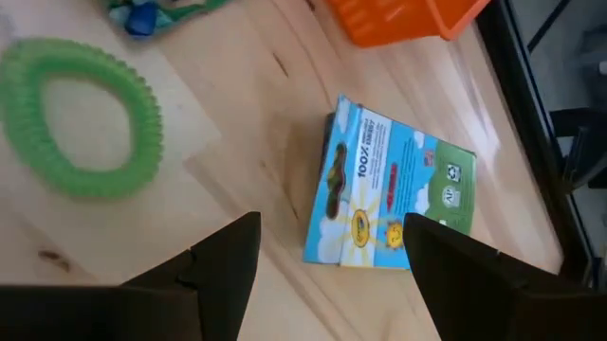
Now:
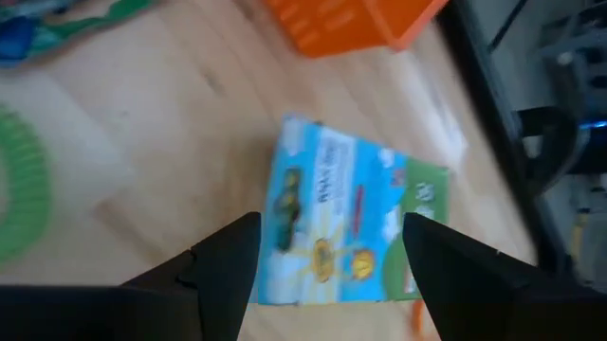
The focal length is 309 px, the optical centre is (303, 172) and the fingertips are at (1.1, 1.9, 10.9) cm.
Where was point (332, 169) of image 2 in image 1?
[371, 147]
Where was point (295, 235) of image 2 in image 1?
[340, 204]
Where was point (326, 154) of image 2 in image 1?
[367, 134]
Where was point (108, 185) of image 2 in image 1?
[198, 142]
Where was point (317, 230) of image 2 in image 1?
[356, 202]
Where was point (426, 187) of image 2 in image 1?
[454, 168]
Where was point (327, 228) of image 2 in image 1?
[364, 200]
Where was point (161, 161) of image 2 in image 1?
[238, 127]
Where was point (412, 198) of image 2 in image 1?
[441, 178]
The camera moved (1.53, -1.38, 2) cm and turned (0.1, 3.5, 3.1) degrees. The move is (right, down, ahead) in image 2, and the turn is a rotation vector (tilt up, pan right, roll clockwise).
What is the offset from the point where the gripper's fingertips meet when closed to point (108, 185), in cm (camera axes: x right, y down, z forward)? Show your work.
In image 1: (198, 142)
Lens distortion: small
Corrected for the turn = (198, 142) rotated by (-0.1, -3.5, -3.1) degrees = (175, 148)
Disparity in x = 175 - 108 = 67 px
Pixels from centre = 175 - 303 = -128 px
Depth = (focal length * move right - pixels from centre * move ahead) / disparity = (309 * 1.53 - (-128) * 2) / 67 = (472.77 - (-256)) / 67 = 728.77 / 67 = 10.9 cm
Right of the camera = (x - centre x) * depth / focal length = (108 - 303) * 10.9 / 309 = -6.9 cm
Down from the camera = (y - centre y) * depth / focal length = (185 - 172) * 10.9 / 309 = 0.5 cm
From the fingertips = (right, down, depth) - fingertips = (-6.9, 0.5, 10.9) - (1.1, 1.9, 10.9) = (-8.0, -1.4, 0.0) cm
Between the fingers? no
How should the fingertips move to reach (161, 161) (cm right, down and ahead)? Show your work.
In image 1: (238, 127)
Lens distortion: small
Corrected for the turn = (238, 127) rotated by (-0.1, -3.5, -3.1) degrees = (216, 131)
Disparity in x = 216 - 161 = 55 px
Pixels from centre = 216 - 303 = -87 px
Depth = (focal length * move right - pixels from centre * move ahead) / disparity = (309 * 1.53 - (-87) * 2) / 55 = (472.77 - (-174)) / 55 = 646.77 / 55 = 11.8 cm
Right of the camera = (x - centre x) * depth / focal length = (161 - 303) * 11.8 / 309 = -5.4 cm
Down from the camera = (y - centre y) * depth / focal length = (161 - 172) * 11.8 / 309 = -0.4 cm
From the fingertips = (right, down, depth) - fingertips = (-5.4, -0.4, 11.8) - (1.1, 1.9, 10.9) = (-6.5, -2.3, 0.9) cm
Between the fingers? no
